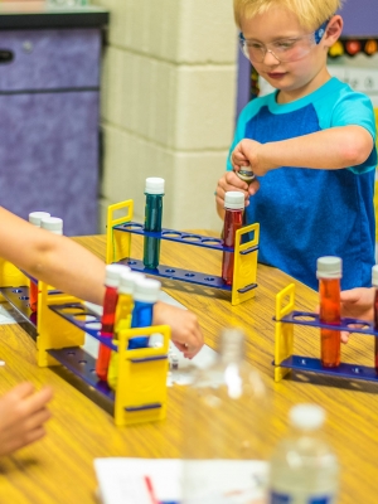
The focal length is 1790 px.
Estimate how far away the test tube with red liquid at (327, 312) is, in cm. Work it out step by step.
Endpoints: (329, 256), (329, 367)
True size ≈ 15.2 cm
Size in pixels = 367 - 256 = 111 px
Distance = focal length * true size / size in pixels = 1790 * 15.2 / 111 = 245.1 cm
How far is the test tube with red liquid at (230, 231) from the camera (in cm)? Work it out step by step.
Endpoints: (235, 190), (229, 285)
True size ≈ 14.6 cm
Size in pixels = sqrt((235 - 229)^2 + (285 - 190)^2) = 95 px
Distance = focal length * true size / size in pixels = 1790 * 14.6 / 95 = 275.1 cm
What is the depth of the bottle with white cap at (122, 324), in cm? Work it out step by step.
Endpoints: (135, 272), (107, 383)
True size ≈ 15.0 cm
Size in pixels = sqrt((135 - 107)^2 + (383 - 272)^2) = 114 px
Distance = focal length * true size / size in pixels = 1790 * 15.0 / 114 = 235.5 cm
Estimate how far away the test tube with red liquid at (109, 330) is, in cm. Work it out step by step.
Endpoints: (118, 264), (96, 374)
True size ≈ 14.8 cm
Size in pixels = sqrt((118 - 96)^2 + (374 - 264)^2) = 112 px
Distance = focal length * true size / size in pixels = 1790 * 14.8 / 112 = 236.5 cm
